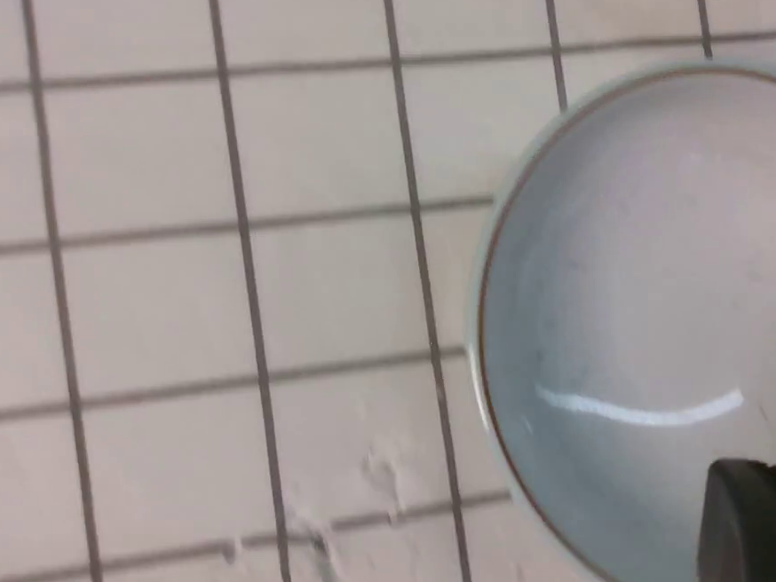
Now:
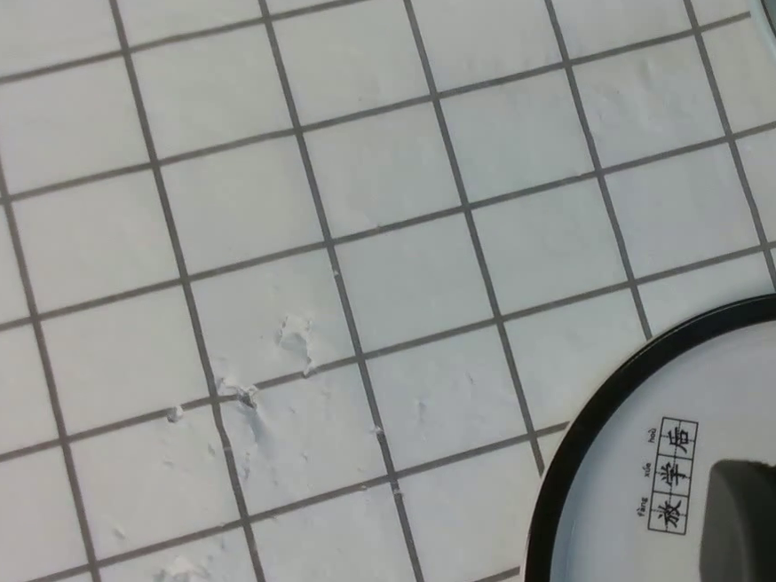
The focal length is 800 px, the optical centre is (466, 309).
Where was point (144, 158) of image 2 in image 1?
[231, 215]
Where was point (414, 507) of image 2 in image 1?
out of view
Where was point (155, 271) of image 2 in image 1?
[229, 363]
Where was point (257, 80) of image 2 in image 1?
[381, 142]
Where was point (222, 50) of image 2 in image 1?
[345, 98]
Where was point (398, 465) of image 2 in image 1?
out of view
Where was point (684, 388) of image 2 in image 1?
out of view
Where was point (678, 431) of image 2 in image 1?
out of view
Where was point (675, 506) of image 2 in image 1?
out of view
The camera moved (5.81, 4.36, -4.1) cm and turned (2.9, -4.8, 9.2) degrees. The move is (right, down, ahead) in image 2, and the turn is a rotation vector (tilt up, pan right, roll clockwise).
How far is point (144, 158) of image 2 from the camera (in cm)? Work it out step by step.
In image 1: (231, 215)
Lens distortion: small
Corrected for the turn = (231, 215) rotated by (-2.9, 4.8, -9.2) degrees = (294, 290)
Disparity in x = 294 − 144 = 150 px
Pixels from centre = 294 − 466 = -172 px
Depth = (focal length × move right − pixels from centre × move ahead) ÷ disparity = (800 × 5.81 − (-172) × (-4.1)) ÷ 150 = (4648 − 705.2) ÷ 150 = 3942.8 ÷ 150 = 26.3 cm
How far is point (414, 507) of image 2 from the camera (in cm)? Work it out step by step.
In image 1: out of view, so can't triangulate
Estimated depth ≈ 25.5 cm
